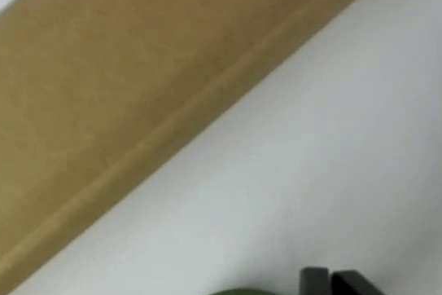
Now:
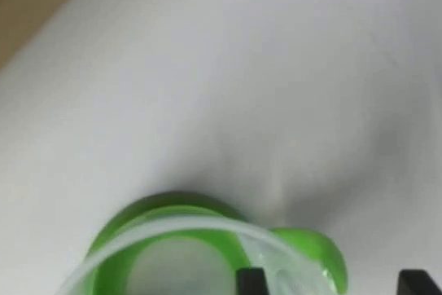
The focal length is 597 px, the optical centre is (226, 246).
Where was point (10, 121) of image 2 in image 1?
[117, 215]
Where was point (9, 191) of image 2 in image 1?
[108, 275]
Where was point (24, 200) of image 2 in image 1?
[121, 283]
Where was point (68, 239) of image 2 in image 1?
out of view
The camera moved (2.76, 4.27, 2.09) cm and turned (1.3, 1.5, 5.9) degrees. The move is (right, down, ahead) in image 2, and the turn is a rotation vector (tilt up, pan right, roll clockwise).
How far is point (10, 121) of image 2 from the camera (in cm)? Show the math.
Same point in image 1: (117, 215)
Lens distortion: small
Corrected for the turn = (117, 215) rotated by (-1.3, -1.5, -5.9) degrees = (99, 241)
Disparity in y = 241 − 121 = 120 px
Pixels from centre = 241 − 246 = -5 px
Depth = (focal length × move down − pixels from centre × move ahead) / disparity = (597 × 4.27 − (-5) × 2.09) / 120 = (2549.19 − (-10.45)) / 120 = 2559.64 / 120 = 21.3 cm
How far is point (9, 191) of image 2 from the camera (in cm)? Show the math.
Same point in image 1: (108, 275)
Lens distortion: small
Corrected for the turn = (108, 275) rotated by (-1.3, -1.5, -5.9) degrees = (96, 302)
Disparity in y = 302 − 191 = 111 px
Pixels from centre = 302 − 246 = 56 px
Depth = (focal length × move down − pixels from centre × move ahead) / disparity = (597 × 4.27 − 56 × 2.09) / 111 = (2549.19 − 117.04) / 111 = 2432.15 / 111 = 21.9 cm
